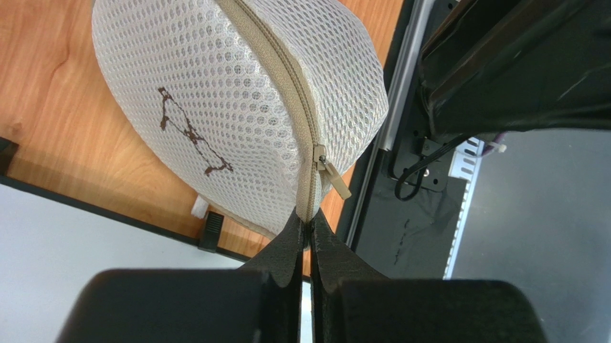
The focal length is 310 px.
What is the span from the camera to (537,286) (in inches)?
15.91

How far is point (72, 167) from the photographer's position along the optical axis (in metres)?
0.226

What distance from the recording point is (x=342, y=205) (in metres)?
0.302

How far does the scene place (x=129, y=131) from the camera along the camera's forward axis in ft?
0.779

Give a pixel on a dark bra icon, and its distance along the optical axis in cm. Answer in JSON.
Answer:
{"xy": [188, 133], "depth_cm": 17.2}

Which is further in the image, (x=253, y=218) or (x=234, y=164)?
(x=253, y=218)

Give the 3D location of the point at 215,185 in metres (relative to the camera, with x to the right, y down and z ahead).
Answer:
(-0.056, 0.007, 0.184)

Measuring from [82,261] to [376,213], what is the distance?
243mm

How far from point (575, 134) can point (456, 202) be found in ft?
0.738

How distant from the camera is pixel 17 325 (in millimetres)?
164

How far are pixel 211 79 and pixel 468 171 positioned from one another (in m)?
0.312

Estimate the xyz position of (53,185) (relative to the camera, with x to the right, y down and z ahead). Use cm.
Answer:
(-18.6, 0.8, 22.3)

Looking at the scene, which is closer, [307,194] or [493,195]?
[307,194]

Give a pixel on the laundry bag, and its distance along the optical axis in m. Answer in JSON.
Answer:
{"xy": [215, 85], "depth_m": 0.140}

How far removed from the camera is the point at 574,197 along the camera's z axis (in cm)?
42.0

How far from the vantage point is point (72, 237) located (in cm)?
19.6

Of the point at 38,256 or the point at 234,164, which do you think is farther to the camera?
the point at 38,256

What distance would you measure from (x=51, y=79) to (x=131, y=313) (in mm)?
265

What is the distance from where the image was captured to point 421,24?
0.318 meters
